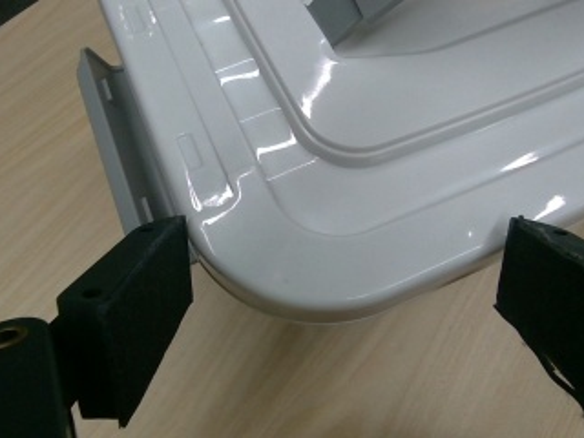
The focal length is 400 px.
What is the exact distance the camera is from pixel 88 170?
0.846ft

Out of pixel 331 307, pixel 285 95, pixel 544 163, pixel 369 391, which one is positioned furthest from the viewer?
pixel 369 391

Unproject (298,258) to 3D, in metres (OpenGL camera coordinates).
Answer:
(0.002, -0.010, -0.100)

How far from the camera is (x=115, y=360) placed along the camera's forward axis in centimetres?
6.8

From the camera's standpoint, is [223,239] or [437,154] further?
[437,154]

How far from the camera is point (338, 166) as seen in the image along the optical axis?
0.415ft

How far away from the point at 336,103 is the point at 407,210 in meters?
0.052

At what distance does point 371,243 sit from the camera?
10.2cm

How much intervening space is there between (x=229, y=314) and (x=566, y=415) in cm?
18.6

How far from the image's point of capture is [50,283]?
230 mm

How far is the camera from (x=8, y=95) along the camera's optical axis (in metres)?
0.282

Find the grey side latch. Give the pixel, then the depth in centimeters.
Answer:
(110, 137), 12.2 centimeters

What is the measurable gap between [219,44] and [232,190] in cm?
7.2

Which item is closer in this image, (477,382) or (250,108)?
(250,108)

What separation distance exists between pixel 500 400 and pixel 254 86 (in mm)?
197

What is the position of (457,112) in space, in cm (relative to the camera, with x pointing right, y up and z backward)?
(6.0, 3.9, -14.1)

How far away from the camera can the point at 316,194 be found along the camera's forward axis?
0.119 metres

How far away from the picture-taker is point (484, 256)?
0.327ft
